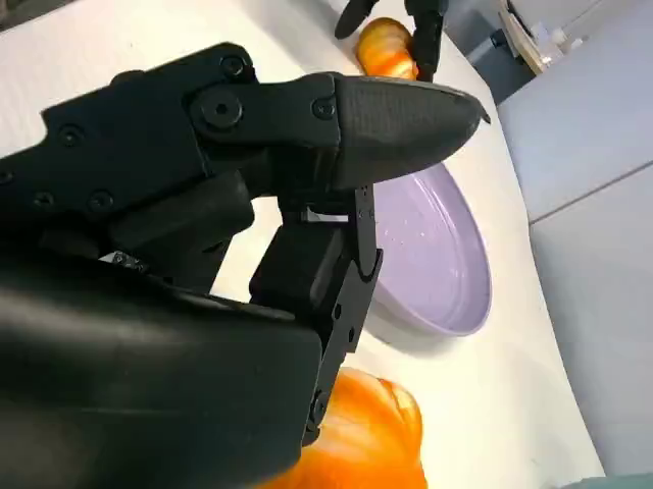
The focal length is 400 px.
Can you tell how far the spot at (x=144, y=182) is from the camera? I need it in m. A rough figure will do. Answer: 0.06 m
depth of the spot at (x=176, y=72)
I need it in m. A rough figure will do. Answer: 0.07 m
Work out how far the spot at (x=449, y=188) is from the camera's viewpoint. I need it in m. A rough figure will do. Answer: 0.37 m
Is the spot at (x=159, y=162) less than 0.04 m out from the lens? True or false? Answer: false
What distance is the spot at (x=76, y=143) from the camera at? I need it in m. A rough figure will do. Answer: 0.06 m
Give me the range from the camera to the spot at (x=61, y=179). I need it in m. A rough figure will do. Answer: 0.06 m
